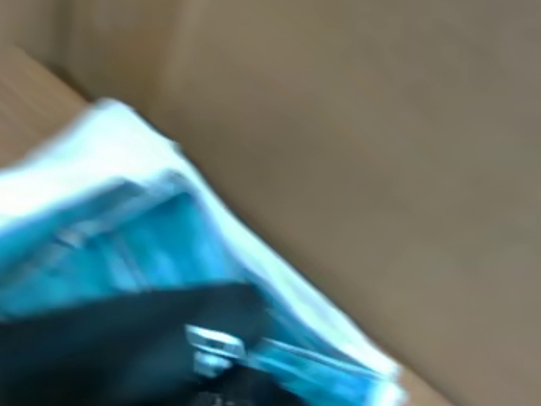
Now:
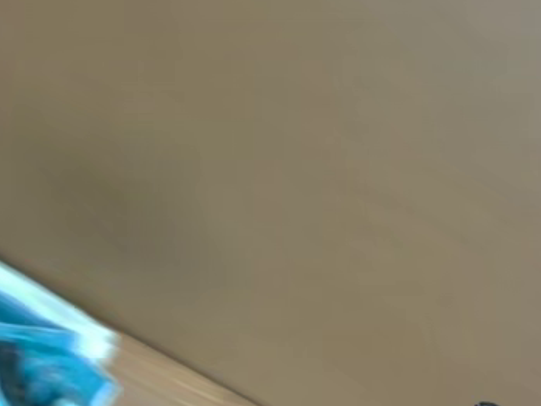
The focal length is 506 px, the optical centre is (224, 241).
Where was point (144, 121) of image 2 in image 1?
out of view
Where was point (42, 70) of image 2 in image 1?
out of view
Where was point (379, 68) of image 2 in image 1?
out of view
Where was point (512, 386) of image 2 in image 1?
out of view
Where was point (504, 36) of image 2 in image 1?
out of view
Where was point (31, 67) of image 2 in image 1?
out of view
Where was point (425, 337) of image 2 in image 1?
out of view
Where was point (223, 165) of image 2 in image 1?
out of view
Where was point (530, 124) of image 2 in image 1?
out of view
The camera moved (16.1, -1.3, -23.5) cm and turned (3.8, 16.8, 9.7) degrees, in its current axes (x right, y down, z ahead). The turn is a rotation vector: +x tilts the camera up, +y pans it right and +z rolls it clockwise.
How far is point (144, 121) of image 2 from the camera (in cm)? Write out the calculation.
In image 1: out of view, so can't triangulate
Estimated depth ≈ 39.7 cm
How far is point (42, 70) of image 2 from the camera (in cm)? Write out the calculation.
In image 1: out of view, so can't triangulate
Estimated depth ≈ 39.0 cm
